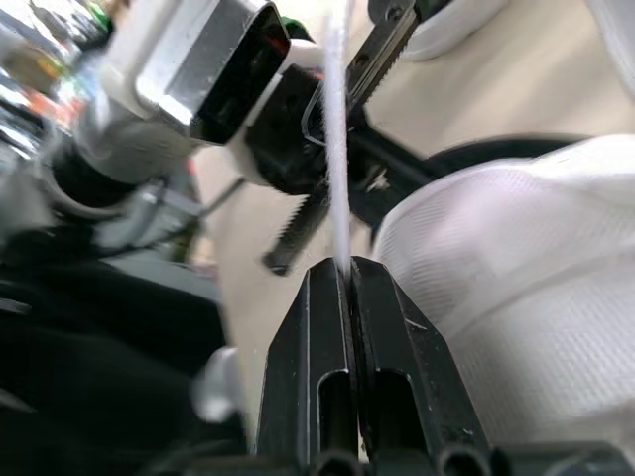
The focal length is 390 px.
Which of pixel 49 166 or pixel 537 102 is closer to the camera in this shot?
pixel 537 102

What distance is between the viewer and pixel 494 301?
0.286 feet

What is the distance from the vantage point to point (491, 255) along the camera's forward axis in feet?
0.307

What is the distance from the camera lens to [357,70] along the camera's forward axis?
0.137 m

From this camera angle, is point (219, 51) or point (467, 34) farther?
point (467, 34)

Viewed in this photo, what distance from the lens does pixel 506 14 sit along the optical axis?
199mm

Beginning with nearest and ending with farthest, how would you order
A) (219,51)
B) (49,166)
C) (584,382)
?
1. (584,382)
2. (219,51)
3. (49,166)

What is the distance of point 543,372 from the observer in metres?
0.073

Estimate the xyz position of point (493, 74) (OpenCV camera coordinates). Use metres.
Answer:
(0.087, -0.082, 0.191)

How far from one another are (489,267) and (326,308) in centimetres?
4.4

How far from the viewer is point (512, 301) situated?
0.084m

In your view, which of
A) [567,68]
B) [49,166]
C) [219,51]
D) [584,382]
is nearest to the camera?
[584,382]

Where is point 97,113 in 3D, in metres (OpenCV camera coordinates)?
(-0.108, -0.062, 0.189)

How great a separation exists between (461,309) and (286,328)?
0.045 meters

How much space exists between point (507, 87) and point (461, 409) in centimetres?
17.2

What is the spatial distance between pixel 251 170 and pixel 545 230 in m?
0.105

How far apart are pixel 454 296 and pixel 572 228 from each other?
0.098 ft

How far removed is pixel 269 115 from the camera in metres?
0.141

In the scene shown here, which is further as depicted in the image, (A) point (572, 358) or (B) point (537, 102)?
(B) point (537, 102)

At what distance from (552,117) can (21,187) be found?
0.961ft

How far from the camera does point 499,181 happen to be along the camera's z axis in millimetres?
104

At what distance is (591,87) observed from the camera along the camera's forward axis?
152mm

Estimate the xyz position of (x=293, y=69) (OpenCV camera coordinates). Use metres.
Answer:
(-0.009, -0.062, 0.141)
